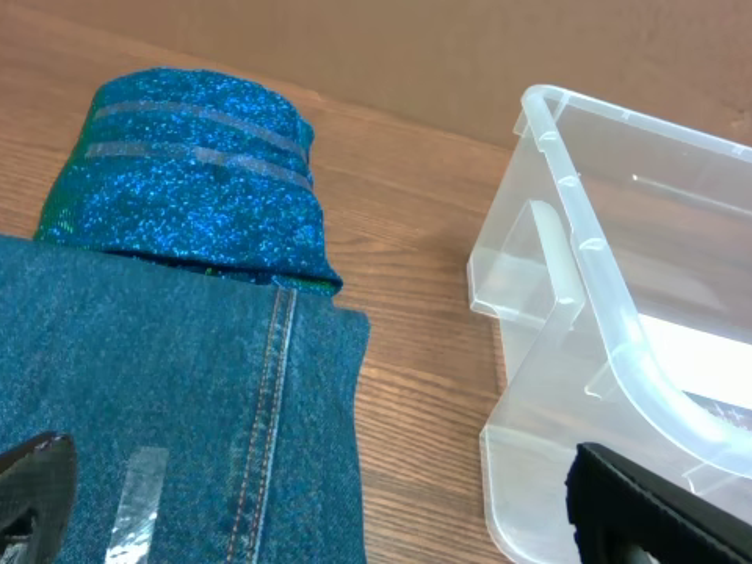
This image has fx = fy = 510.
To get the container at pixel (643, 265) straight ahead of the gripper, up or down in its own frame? down
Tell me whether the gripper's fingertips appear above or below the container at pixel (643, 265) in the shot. below
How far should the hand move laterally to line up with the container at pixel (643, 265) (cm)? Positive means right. 24.9
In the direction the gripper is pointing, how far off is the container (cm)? 28.8
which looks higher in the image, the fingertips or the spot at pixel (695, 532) the fingertips
